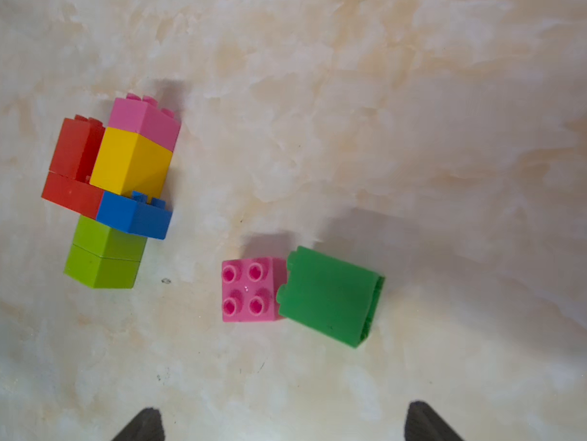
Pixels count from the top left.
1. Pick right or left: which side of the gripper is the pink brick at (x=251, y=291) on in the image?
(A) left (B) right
A
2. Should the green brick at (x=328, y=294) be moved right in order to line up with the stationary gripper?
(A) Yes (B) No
B
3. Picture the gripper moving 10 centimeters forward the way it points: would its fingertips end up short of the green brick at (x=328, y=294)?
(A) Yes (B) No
B
